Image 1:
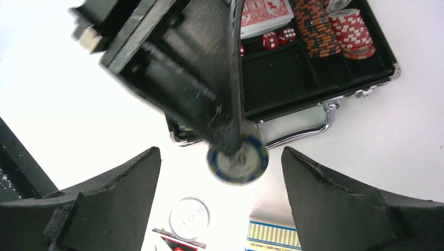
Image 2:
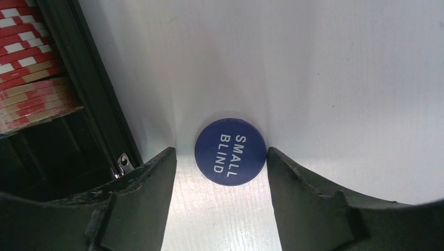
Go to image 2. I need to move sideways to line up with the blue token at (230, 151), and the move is 6 millimetres right.
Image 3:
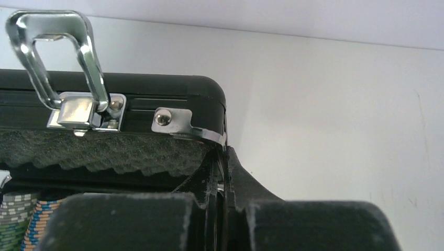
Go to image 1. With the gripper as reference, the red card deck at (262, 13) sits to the right.
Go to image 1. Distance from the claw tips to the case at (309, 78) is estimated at 207 millimetres.
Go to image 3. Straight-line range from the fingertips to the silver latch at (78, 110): 84 millimetres.
